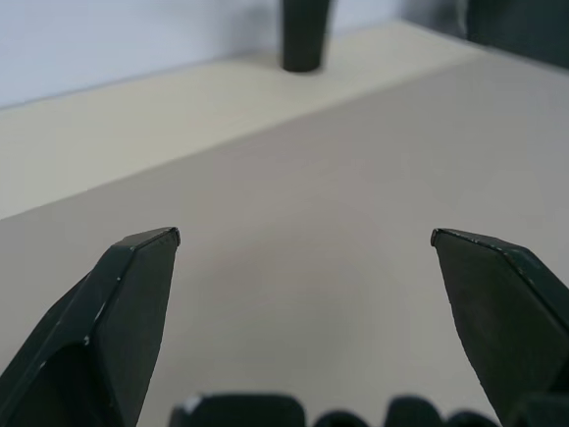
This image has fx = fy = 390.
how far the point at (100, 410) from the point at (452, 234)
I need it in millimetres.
about 84 mm

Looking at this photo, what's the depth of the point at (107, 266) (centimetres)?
about 7.0 cm

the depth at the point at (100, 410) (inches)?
about 2.5 in

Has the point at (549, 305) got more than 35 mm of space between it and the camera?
yes

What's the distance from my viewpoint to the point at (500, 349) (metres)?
about 0.074 m

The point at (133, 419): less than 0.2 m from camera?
yes

